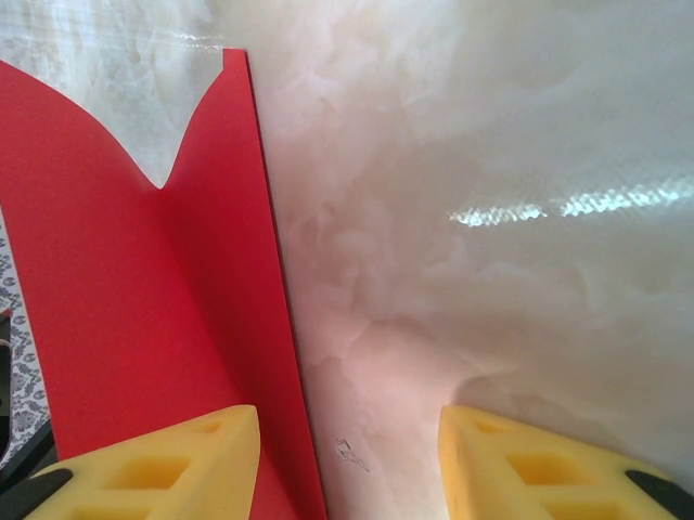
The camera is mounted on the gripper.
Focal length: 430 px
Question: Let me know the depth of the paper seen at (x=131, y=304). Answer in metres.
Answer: 0.134 metres

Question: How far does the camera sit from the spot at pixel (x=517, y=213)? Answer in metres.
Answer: 0.074 metres

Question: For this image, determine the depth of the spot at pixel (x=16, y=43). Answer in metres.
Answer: 0.392 metres

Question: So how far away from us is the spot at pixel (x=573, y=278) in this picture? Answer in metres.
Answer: 0.069 metres

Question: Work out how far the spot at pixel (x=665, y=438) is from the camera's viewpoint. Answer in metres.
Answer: 0.063 metres

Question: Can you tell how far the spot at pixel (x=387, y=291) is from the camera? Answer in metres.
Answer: 0.101 metres

